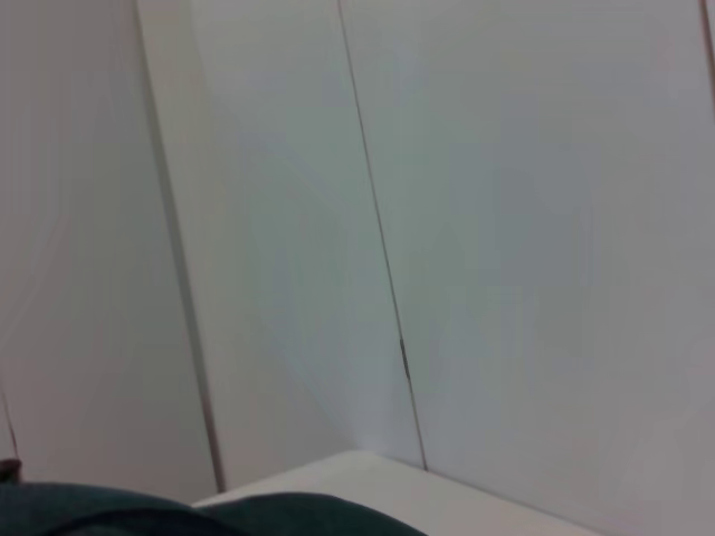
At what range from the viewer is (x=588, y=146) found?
1.535ft

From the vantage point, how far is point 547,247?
516mm

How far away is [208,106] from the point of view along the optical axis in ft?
3.458

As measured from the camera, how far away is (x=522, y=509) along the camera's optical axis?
605 millimetres

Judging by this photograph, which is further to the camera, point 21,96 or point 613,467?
point 21,96

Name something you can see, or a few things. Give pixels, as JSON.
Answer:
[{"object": "bag", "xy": [280, 517]}]

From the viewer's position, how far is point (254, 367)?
3.608 ft

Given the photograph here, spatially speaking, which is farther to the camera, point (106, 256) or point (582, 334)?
point (106, 256)

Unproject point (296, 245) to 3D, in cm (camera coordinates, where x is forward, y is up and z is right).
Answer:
(88.6, 3.3, -9.0)

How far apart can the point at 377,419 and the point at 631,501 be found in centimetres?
34.3

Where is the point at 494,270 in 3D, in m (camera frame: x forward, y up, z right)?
(0.572, 0.000, 0.109)

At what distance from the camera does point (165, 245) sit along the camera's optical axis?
1.430 m

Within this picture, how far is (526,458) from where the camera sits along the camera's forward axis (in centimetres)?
59.1

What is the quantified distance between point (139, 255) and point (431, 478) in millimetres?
919

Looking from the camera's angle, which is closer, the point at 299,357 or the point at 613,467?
the point at 613,467

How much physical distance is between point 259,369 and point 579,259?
2.253 ft

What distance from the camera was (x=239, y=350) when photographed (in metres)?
1.140

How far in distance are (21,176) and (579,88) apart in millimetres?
1204
